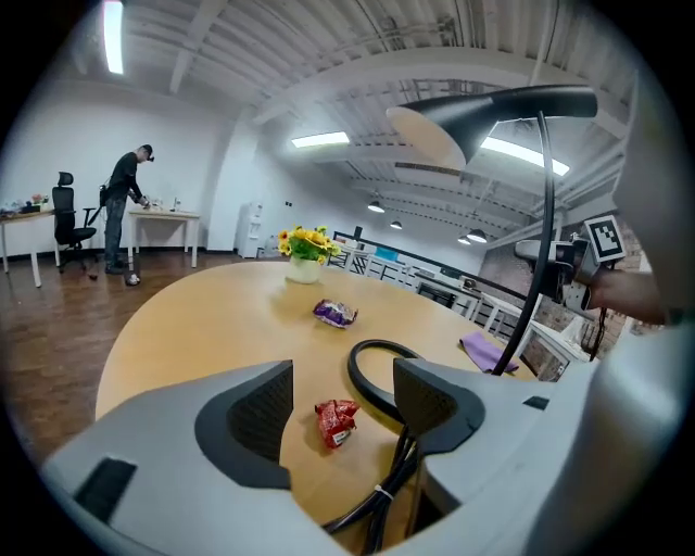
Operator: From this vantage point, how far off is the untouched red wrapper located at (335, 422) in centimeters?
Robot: The depth is 12 centimeters.
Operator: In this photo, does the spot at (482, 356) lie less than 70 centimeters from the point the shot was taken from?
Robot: Yes.
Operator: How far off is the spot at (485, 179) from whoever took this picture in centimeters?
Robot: 236 centimeters, roughly.
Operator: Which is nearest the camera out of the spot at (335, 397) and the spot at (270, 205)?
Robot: Pretty sure it's the spot at (335, 397).
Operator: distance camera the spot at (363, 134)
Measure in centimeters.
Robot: Roughly 250 centimeters from the viewpoint.
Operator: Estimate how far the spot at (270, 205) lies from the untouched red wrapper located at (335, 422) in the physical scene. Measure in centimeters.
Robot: Close to 414 centimeters.
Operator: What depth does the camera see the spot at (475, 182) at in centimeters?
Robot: Roughly 258 centimeters.
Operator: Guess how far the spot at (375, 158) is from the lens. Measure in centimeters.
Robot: Depth: 285 centimeters.
